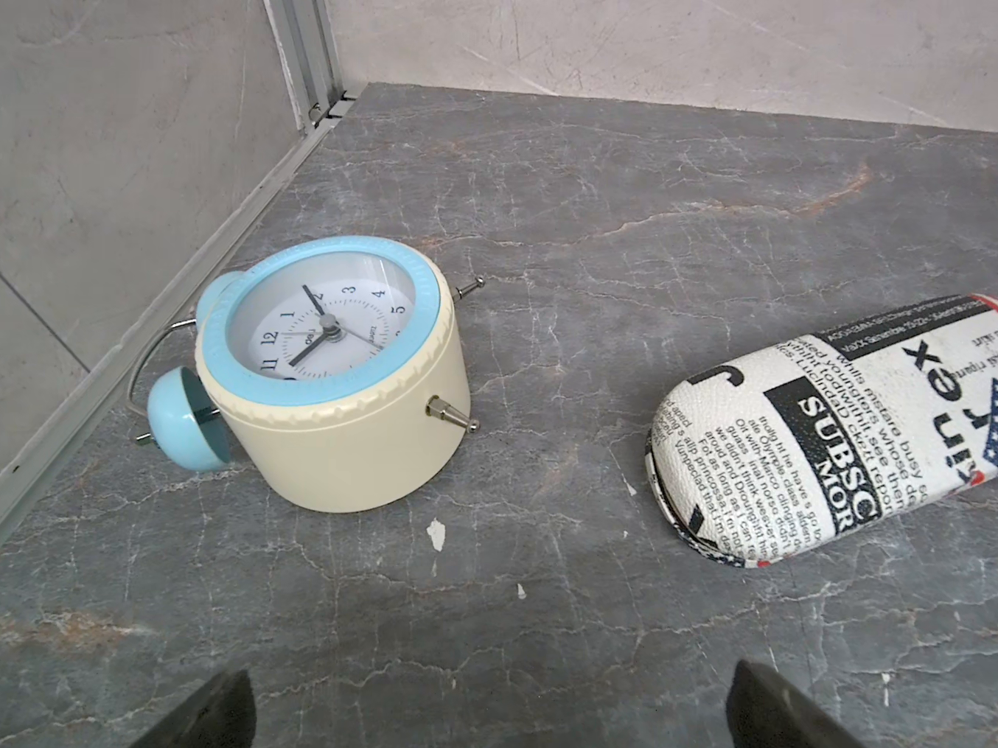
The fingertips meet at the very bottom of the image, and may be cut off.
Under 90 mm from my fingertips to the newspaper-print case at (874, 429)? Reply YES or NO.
NO

